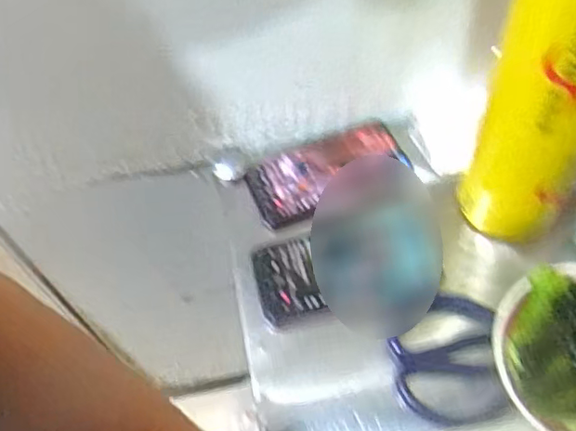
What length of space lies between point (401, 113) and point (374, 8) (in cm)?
13.0

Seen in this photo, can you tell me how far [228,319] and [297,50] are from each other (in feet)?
2.27

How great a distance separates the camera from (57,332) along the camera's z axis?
1.017 feet

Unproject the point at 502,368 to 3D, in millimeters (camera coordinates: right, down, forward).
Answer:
(157, 112, 424)

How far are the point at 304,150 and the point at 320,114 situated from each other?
1.57 inches

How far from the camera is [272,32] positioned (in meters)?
0.52

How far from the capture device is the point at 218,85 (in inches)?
22.38

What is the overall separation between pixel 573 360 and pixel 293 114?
1.123 ft

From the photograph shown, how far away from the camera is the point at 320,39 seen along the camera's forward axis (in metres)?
0.53

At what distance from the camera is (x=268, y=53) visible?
541 mm

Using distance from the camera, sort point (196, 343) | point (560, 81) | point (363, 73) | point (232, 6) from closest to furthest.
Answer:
point (560, 81) < point (232, 6) < point (363, 73) < point (196, 343)

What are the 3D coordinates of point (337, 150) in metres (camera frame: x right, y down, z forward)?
(0.051, -0.068, 0.595)

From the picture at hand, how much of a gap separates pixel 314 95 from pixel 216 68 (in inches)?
3.97

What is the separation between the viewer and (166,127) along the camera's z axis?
602 mm

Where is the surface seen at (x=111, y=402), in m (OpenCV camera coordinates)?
(-0.099, 0.104, 0.322)

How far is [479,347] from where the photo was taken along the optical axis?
47.0cm

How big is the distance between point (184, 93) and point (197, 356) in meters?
0.68

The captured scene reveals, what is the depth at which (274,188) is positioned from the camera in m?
0.58

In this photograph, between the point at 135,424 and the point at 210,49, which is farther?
the point at 210,49

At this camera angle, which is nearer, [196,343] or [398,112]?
[398,112]

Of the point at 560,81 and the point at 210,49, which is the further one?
the point at 210,49

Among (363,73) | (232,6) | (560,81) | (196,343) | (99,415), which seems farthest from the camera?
(196,343)

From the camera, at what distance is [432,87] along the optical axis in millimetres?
571
